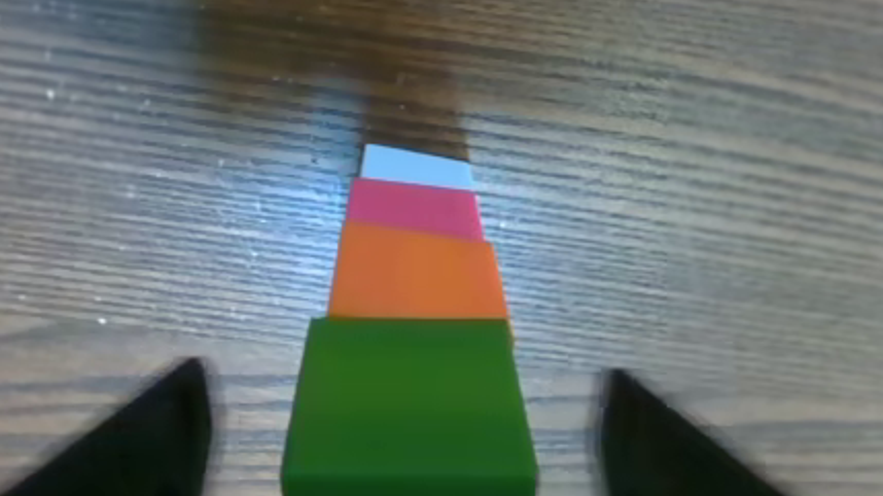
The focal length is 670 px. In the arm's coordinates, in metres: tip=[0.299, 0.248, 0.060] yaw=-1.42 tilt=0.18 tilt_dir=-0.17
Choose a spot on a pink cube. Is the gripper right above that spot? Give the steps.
Pink cube: pixel (418, 206)
Going straight down, the gripper lands at: (407, 391)
Error right in the image ≈ 0.002 m
Error up in the image ≈ 0.009 m
Image right, in the arm's axes = (cos(yaw), sin(yaw)) = (cos(-1.42), sin(-1.42)) = (0.150, -0.989)
Image up, in the arm's axes = (-sin(yaw), cos(yaw)) = (0.989, 0.150)
Move = error right × image right + error up × image up = 0.002 × (0.150, -0.989) + 0.009 × (0.989, 0.150) = (0.009, -0.001) m
New position = tip + move = (0.299, 0.248) + (0.009, -0.001) = (0.308, 0.247) m
Length of the move = √(0.009² + (-0.001)²) = 0.009 m
Lined up (within 0.02 m)? 0.009 < 0.02, so yes
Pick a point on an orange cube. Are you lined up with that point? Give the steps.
Orange cube: pixel (418, 272)
Going straight down, the gripper lands at: (407, 391)
Error right in the image ≈ 0.002 m
Error up in the image ≈ 0.010 m
Image right, in the arm's axes = (cos(yaw), sin(yaw)) = (cos(-1.42), sin(-1.42)) = (0.150, -0.989)
Image up, in the arm's axes = (-sin(yaw), cos(yaw)) = (0.989, 0.150)
Move = error right × image right + error up × image up = 0.002 × (0.150, -0.989) + 0.010 × (0.989, 0.150) = (0.010, 0.000) m
New position = tip + move = (0.299, 0.248) + (0.010, 0.000) = (0.309, 0.248) m
Length of the move = √(0.010² + 0.000²) = 0.010 m
Lined up (within 0.02 m)? 0.010 < 0.02, so yes
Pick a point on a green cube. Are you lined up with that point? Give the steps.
Green cube: pixel (408, 420)
Going straight down, the gripper lands at: (407, 391)
Error right in the image ≈ 0.001 m
Error up in the image ≈ 0.011 m (measured parallel to the ground, though from here the point appears below the landing spot)
Image right, in the arm's axes = (cos(yaw), sin(yaw)) = (cos(-1.42), sin(-1.42)) = (0.150, -0.989)
Image up, in the arm's axes = (-sin(yaw), cos(yaw)) = (0.989, 0.150)
Move = error right × image right + error up × image up = 0.001 × (0.150, -0.989) + 0.011 × (0.989, 0.150) = (0.011, 0.001) m
New position = tip + move = (0.299, 0.248) + (0.011, 0.001) = (0.310, 0.249) m
Length of the move = √(0.011² + 0.001²) = 0.011 m
Lined up (within 0.02 m)? 0.011 < 0.02, so yes
